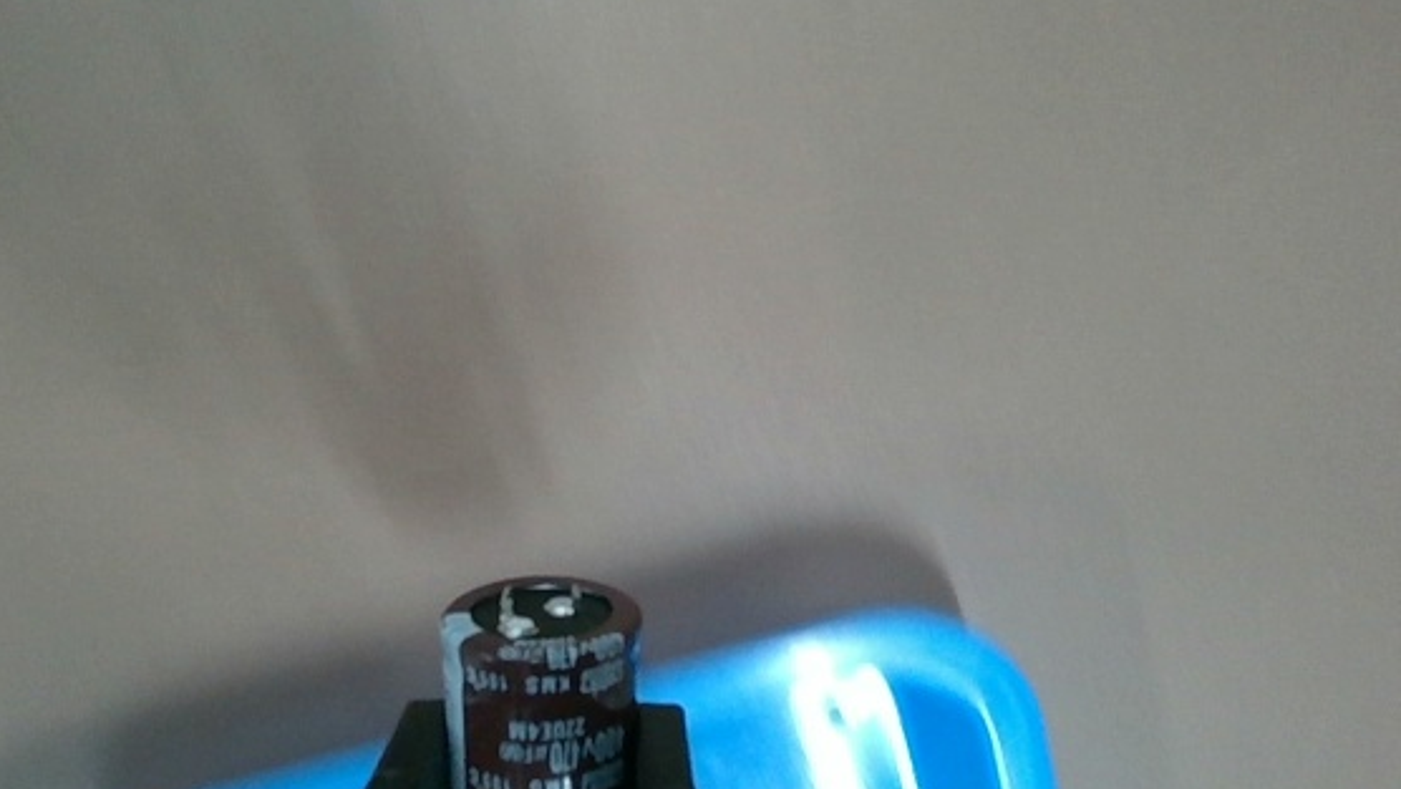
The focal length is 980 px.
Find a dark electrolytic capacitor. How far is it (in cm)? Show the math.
Position in the image: (540, 654)
Opposite edges: (452, 756), (633, 756)
Apparent size = 633 − 452 = 181 px
Physical size ≈ 2.7 cm
Depth = focal length × physical size ÷ apparent size = 980 × 2.7 ÷ 181 = 14.6 cm
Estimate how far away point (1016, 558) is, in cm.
24.0
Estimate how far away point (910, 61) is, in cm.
21.3
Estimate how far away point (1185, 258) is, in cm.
22.5
